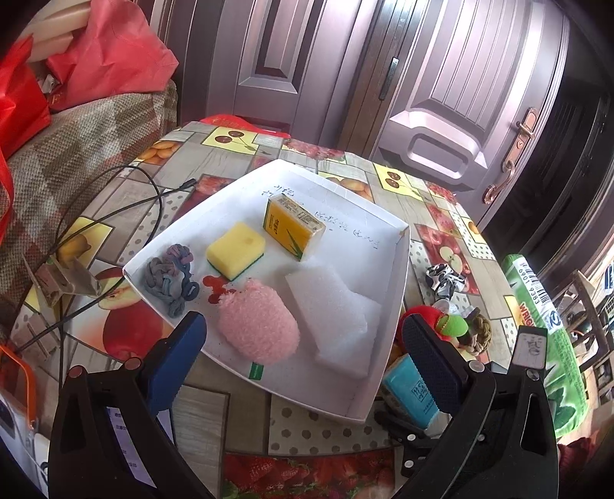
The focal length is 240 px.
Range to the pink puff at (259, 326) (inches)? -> 7.1 in
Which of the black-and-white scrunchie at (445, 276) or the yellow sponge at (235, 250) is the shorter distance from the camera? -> the yellow sponge
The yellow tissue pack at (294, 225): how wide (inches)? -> 3.0 in
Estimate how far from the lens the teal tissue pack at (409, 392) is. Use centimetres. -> 17.9 cm
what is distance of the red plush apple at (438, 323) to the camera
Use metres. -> 0.222 m
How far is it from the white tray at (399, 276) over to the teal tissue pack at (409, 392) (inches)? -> 5.8 in
